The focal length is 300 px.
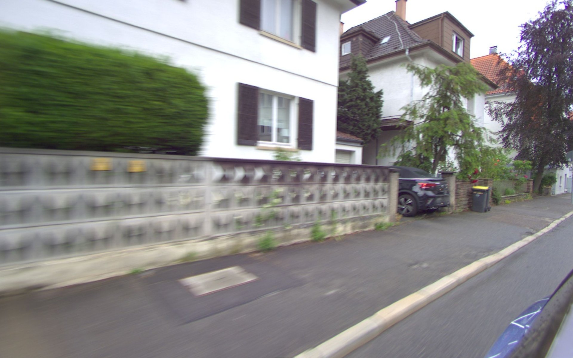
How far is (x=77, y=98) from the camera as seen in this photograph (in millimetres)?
3205

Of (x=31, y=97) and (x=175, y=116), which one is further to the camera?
(x=175, y=116)

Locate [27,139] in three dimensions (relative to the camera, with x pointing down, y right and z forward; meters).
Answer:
(-0.36, -2.65, 3.08)

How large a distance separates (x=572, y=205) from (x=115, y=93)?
779 inches

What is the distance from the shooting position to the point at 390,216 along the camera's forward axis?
7.55 m

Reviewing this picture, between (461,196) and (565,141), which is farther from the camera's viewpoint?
(565,141)

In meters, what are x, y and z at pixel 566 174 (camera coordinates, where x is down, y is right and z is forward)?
(-0.06, 25.01, 26.07)

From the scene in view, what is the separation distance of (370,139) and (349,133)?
3.79 meters

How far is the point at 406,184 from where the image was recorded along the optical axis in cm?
917

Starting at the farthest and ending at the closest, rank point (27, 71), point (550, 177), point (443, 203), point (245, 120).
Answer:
1. point (550, 177)
2. point (443, 203)
3. point (245, 120)
4. point (27, 71)

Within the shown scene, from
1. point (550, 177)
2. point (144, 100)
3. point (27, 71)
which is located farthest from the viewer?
point (550, 177)

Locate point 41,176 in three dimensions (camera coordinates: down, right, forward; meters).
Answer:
(0.01, -2.55, 3.13)

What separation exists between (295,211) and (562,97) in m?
23.7

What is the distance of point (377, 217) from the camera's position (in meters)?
7.20

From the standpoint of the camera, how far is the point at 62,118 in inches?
123

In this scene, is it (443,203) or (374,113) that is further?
(374,113)

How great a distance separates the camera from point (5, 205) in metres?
2.98

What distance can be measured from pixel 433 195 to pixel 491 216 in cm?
276

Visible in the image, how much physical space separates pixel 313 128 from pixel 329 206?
4.28 m

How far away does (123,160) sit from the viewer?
3612 millimetres

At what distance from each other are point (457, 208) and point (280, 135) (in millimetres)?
6648

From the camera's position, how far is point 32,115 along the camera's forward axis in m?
3.01

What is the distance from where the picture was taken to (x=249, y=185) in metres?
4.86
